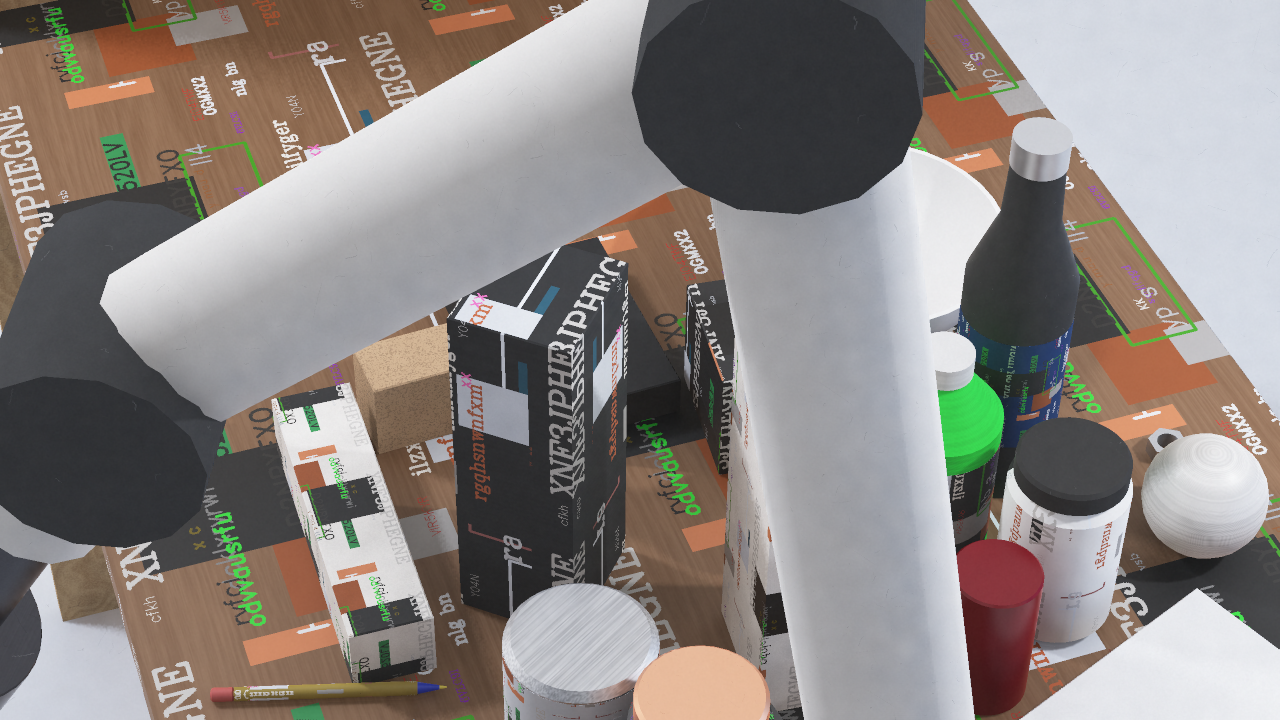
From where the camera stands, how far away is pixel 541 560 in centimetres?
137.3

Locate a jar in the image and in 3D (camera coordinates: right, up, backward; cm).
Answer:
(1070, 519), at (21.4, -7.9, -134.1)

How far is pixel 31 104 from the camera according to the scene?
172.4 centimetres

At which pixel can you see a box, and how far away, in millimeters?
[405, 388], 1475 millimeters

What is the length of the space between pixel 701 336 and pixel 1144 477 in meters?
0.251

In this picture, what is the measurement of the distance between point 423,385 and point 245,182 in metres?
0.260

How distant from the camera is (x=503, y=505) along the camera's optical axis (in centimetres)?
135.6

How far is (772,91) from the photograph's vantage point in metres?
0.729

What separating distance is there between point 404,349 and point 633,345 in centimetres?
13.3

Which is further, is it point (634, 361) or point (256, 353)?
point (634, 361)

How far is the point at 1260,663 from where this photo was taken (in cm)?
135.9

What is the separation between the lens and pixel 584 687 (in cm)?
124.2

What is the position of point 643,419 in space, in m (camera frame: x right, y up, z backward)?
(0.002, -0.034, -1.522)

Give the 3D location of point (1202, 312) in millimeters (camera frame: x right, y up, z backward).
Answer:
(518, 44, -2488)

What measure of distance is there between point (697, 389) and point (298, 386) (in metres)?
0.229

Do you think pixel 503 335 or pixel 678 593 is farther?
pixel 678 593

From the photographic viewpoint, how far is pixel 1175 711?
1336mm

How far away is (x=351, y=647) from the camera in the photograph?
53.49 inches

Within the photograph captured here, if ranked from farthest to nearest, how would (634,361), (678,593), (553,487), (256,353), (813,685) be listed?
(634,361) > (678,593) > (553,487) > (813,685) > (256,353)
